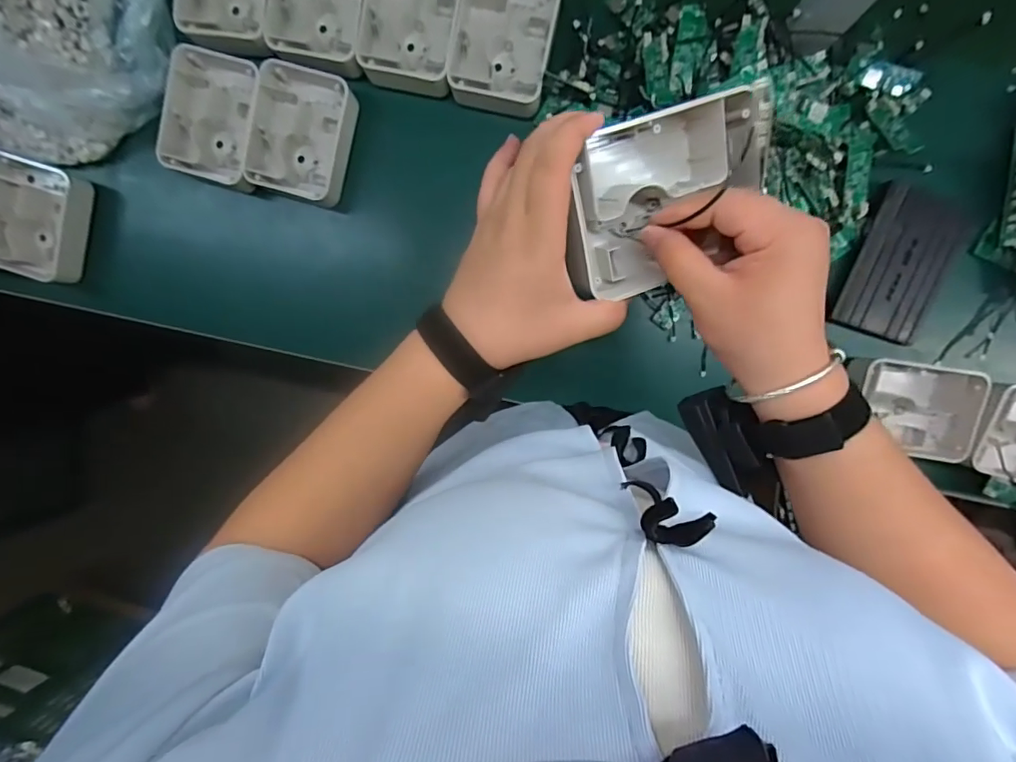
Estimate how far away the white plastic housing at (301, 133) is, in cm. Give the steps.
Endpoints: (314, 69), (286, 194)
True span: about 14.2 cm
Apparent span = sqrt((314 - 286)^2 + (194 - 69)^2) = 128 px
Focal length: about 520 px
Depth = focal length * true span / apparent span = 520 * 14.2 / 128 = 57.7 cm
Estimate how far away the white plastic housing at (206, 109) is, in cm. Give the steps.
Endpoints: (205, 48), (205, 180)
True span: about 14.7 cm
Apparent span = 180 - 48 = 132 px
Depth = focal length * true span / apparent span = 520 * 14.7 / 132 = 57.9 cm
